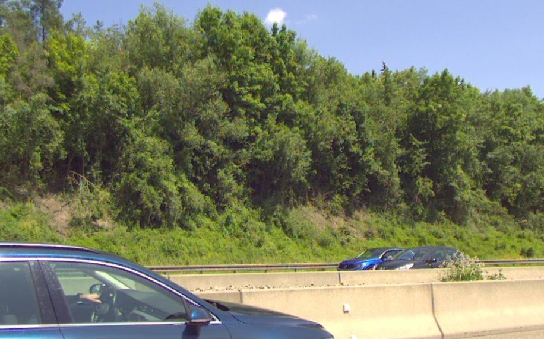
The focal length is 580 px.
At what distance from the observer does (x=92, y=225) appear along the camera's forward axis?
33389 millimetres

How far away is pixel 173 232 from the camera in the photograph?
35453 millimetres

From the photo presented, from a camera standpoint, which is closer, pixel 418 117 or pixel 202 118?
pixel 202 118

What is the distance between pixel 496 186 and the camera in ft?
203

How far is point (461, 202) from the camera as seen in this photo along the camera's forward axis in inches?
2180

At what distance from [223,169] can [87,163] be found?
371 inches

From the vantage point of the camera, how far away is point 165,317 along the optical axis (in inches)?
144

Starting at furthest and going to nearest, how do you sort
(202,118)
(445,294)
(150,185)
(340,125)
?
(340,125) → (202,118) → (150,185) → (445,294)

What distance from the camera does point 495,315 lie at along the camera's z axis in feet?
32.5

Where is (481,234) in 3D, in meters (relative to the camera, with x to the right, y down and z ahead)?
(18.67, 5.75, 54.14)

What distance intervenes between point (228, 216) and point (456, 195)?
25046 mm

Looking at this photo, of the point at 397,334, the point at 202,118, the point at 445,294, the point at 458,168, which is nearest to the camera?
the point at 397,334

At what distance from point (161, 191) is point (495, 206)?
36.7 m

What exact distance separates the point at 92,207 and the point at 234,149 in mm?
11313

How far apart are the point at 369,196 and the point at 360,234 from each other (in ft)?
22.8

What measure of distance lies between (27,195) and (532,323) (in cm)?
3005

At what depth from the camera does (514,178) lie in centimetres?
6215

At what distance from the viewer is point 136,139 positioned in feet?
120

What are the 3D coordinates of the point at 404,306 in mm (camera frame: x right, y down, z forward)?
(1973, 1980, 8824)

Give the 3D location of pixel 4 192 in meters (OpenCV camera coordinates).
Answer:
(-15.51, 1.24, 32.65)

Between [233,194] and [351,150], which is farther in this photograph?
[351,150]

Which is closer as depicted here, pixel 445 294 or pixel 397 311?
pixel 397 311

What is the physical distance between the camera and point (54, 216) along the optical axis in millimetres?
33091
